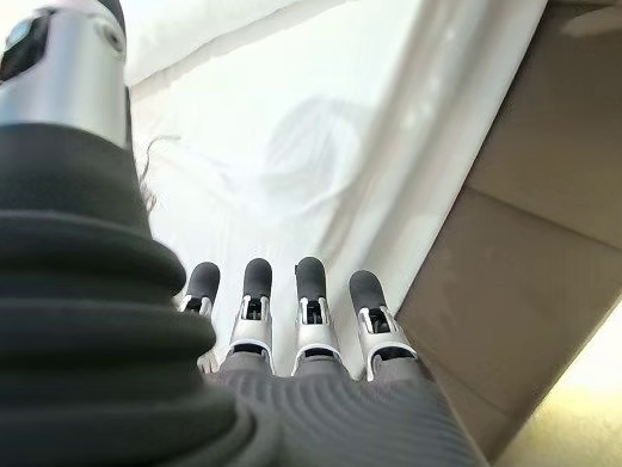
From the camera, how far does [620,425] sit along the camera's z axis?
0.538 m

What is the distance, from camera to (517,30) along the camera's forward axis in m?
0.409

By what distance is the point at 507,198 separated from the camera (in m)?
0.441

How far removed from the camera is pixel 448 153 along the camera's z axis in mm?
449

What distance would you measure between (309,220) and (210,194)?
213 millimetres

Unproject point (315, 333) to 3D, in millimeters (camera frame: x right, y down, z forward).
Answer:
(1, 40, 154)

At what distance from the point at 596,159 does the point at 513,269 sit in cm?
12.7

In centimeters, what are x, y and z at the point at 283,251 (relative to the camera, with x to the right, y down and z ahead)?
(-3.3, 2.1, 44.6)

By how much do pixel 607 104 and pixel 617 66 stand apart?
0.034 meters

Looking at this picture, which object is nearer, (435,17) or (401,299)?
(435,17)

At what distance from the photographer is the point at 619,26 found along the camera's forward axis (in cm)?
37.8

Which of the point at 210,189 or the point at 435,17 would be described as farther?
the point at 210,189

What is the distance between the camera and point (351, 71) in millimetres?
391

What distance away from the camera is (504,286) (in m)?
0.446

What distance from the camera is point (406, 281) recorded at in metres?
0.503

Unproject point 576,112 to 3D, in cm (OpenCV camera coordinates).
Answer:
(25.0, -11.8, 40.2)

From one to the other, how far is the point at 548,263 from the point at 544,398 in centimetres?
13.7

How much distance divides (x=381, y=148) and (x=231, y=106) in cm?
25.2

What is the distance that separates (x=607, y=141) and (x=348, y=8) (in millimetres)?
273

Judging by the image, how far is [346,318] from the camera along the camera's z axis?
494mm

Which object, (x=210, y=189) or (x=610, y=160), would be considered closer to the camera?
(x=610, y=160)
